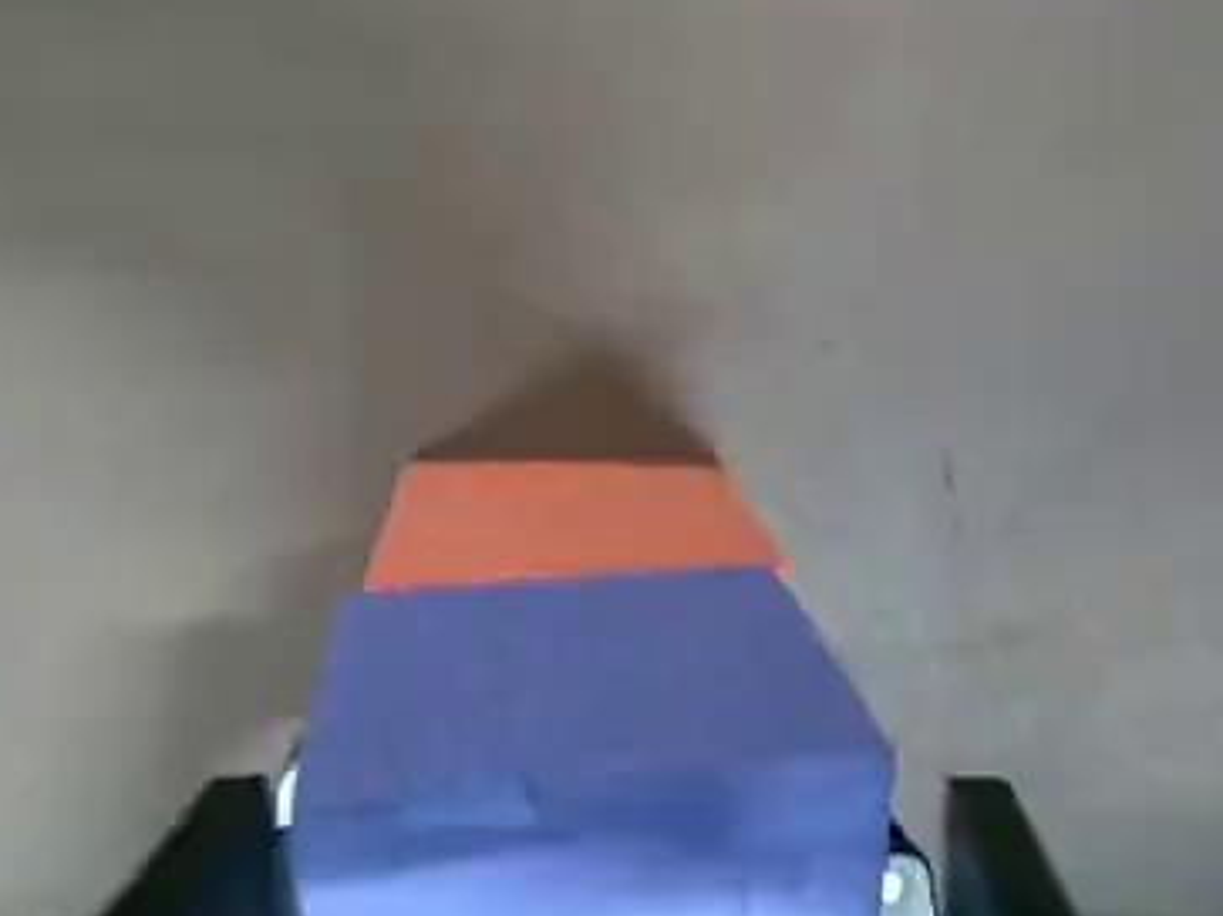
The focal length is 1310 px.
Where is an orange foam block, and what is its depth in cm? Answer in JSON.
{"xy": [466, 523], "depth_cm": 20.1}
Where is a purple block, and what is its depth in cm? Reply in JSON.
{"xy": [594, 826], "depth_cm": 11.6}
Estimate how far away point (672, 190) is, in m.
0.24
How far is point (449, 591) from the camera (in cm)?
16.6
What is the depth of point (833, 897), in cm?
12.0
